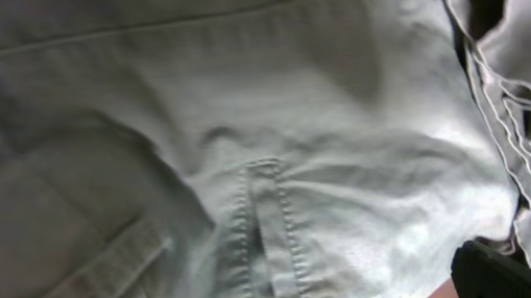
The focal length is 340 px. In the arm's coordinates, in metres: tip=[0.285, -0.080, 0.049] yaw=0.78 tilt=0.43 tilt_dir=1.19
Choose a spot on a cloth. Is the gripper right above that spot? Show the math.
Cloth: pixel (233, 170)
Spot straight below the gripper: (242, 184)
Gap right in the image ≈ -0.003 m
Gap up in the image ≈ 0.006 m
Image right, in the arm's axes = (cos(yaw), sin(yaw)) = (cos(0.78), sin(0.78)) = (0.711, 0.703)
Image up, in the arm's axes = (-sin(yaw), cos(yaw)) = (-0.703, 0.711)
Move = gap right × image right + gap up × image up = -0.003 × (0.711, 0.703) + 0.006 × (-0.703, 0.711) = (-0.006, 0.002) m
New position = tip + move = (0.285, -0.080) + (-0.006, 0.002) = (0.279, -0.078) m
Distance to move = √((-0.006)² + 0.002²) = 0.006 m
Lined up (within 0.02 m)? 0.006 < 0.02, so yes
